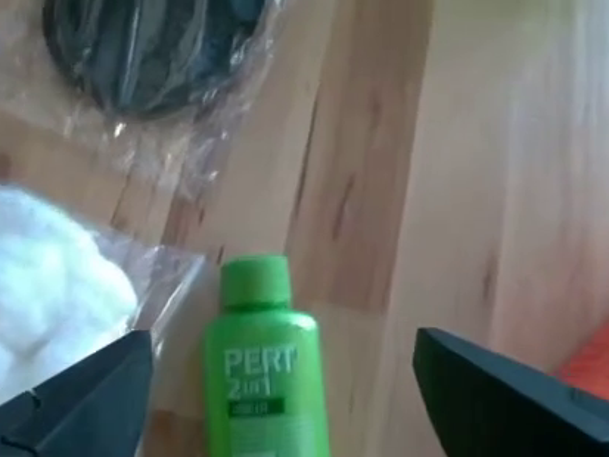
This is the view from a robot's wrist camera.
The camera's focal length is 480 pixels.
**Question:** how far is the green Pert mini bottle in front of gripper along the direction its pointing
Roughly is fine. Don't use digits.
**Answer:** two centimetres

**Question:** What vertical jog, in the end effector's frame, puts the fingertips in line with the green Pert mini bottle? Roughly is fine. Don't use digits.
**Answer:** three centimetres down

